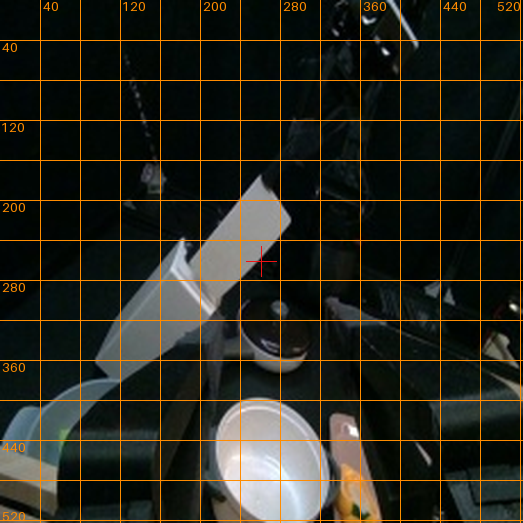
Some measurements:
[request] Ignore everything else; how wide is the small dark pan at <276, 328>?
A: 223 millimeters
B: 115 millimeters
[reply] B: 115 millimeters
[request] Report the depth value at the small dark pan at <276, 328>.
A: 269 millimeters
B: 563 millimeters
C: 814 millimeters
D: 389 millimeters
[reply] B: 563 millimeters
